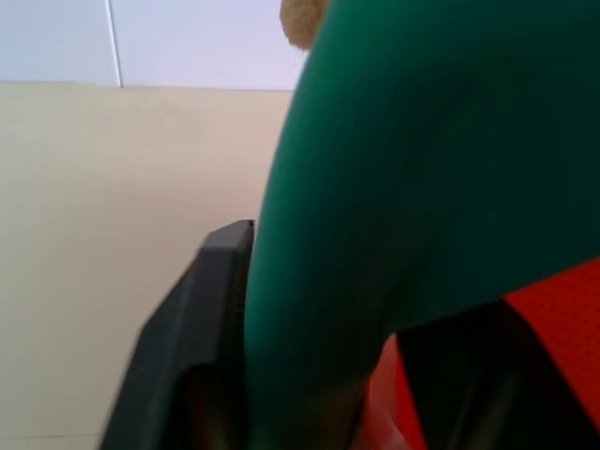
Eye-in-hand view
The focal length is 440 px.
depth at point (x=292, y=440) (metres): 0.070
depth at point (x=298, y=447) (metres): 0.072
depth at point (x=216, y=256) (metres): 0.070
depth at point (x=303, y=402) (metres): 0.065
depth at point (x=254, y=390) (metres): 0.064
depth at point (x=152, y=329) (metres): 0.061
